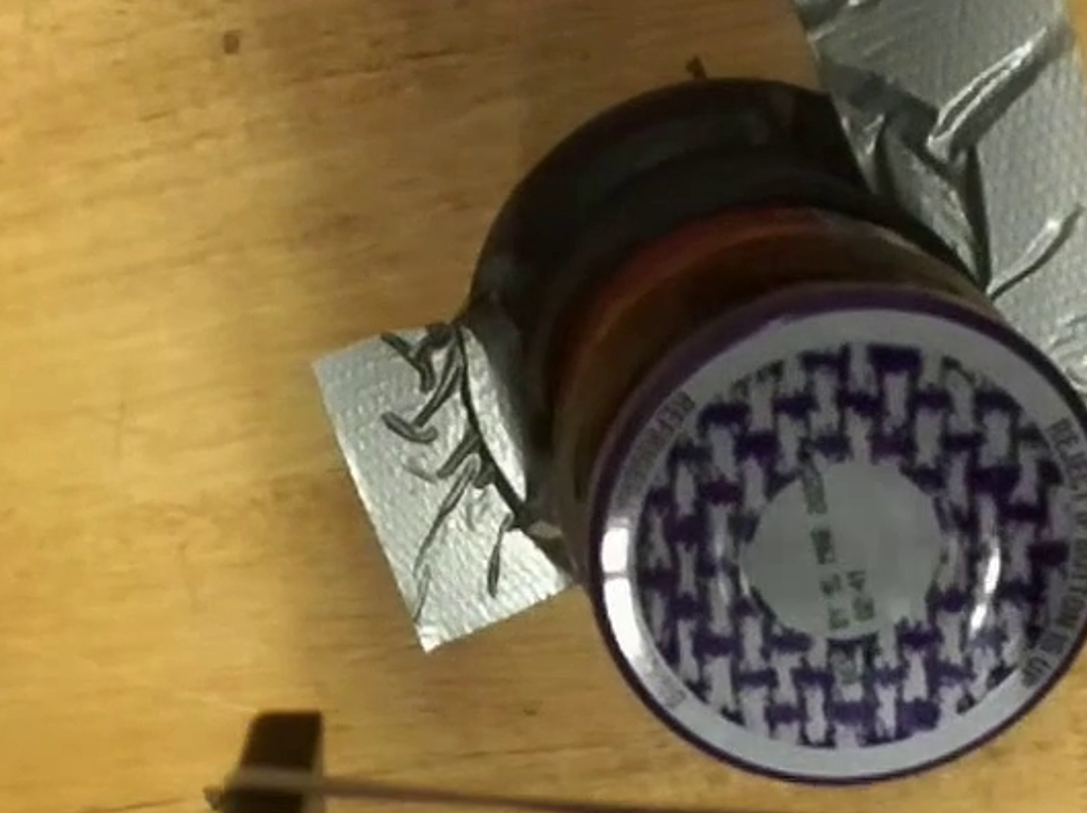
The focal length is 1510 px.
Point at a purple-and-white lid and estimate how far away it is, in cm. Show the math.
Pixel: (853, 479)
Endpoints: (851, 284), (851, 781)
Size in pixels = 781 - 284 = 497 px
Physical size: about 6.5 cm
Distance = focal length * physical size / size in pixels = 1510 * 6.5 / 497 = 19.7 cm
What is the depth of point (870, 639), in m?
0.194
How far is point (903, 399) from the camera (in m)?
0.185
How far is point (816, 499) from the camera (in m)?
0.190
